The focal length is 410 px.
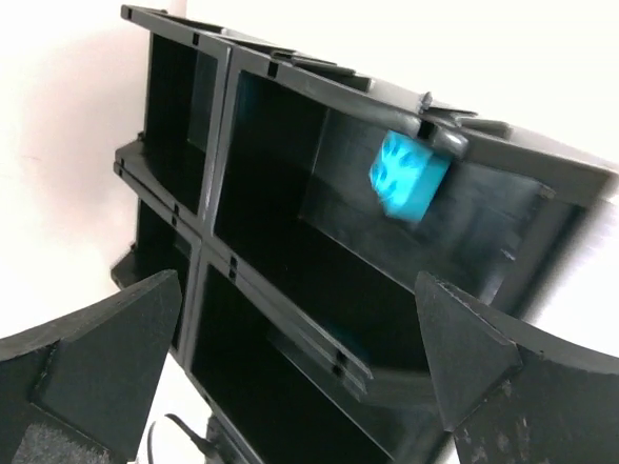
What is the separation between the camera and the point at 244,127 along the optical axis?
237mm

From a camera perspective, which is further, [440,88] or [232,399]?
[232,399]

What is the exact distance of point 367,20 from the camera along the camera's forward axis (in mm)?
247

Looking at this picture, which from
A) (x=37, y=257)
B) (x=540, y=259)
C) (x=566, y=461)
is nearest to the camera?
(x=566, y=461)

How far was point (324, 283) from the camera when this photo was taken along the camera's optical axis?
24.2 centimetres

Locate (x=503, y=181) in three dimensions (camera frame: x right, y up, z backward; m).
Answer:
(0.099, 0.026, -0.208)

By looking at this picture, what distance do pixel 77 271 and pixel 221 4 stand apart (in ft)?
1.107

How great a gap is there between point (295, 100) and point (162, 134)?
0.181 m

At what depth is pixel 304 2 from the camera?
27.9cm

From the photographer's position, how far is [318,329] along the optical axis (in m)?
0.205

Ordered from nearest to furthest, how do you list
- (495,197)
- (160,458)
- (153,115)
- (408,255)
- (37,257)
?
(495,197), (408,255), (153,115), (37,257), (160,458)

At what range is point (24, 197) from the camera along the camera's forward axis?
40.3 centimetres

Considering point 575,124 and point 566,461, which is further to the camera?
point 575,124

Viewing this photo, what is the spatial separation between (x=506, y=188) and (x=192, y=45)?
19.3 cm

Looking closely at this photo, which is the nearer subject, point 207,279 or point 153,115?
point 207,279

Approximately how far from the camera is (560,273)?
197 mm

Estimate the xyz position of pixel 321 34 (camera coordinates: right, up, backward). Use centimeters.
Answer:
(0.8, 13.2, -27.3)

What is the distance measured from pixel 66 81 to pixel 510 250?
15.83 inches

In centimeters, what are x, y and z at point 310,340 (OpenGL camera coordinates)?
(0.0, -5.5, -21.1)

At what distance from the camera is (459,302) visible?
0.360 feet

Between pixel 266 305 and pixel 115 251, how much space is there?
34.3cm

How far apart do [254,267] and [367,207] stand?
0.280 ft

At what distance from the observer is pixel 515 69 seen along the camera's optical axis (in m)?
0.196
